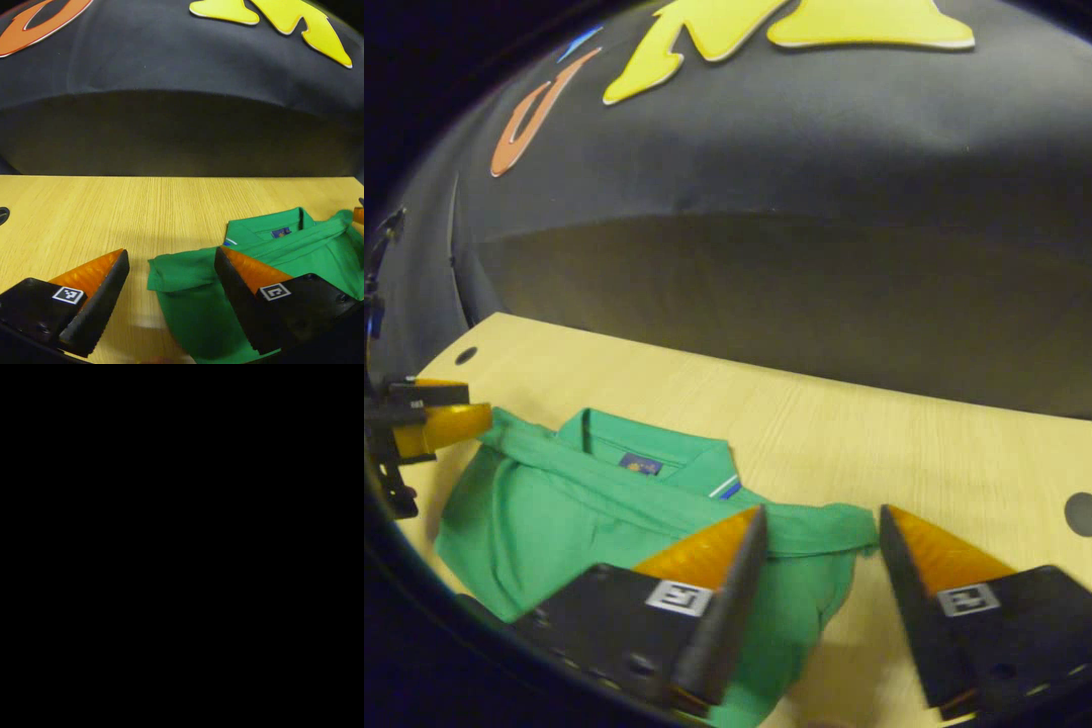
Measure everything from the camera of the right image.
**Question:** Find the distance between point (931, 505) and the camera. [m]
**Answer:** 0.159 metres

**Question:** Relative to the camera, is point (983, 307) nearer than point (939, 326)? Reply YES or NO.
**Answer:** YES

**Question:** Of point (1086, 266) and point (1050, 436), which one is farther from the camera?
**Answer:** point (1050, 436)

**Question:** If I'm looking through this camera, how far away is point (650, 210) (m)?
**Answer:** 0.242 metres

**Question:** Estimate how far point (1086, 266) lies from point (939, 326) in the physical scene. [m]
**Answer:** 0.131 metres

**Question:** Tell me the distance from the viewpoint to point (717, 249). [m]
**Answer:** 0.241 metres

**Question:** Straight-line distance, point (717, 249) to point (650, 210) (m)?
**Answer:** 0.076 metres

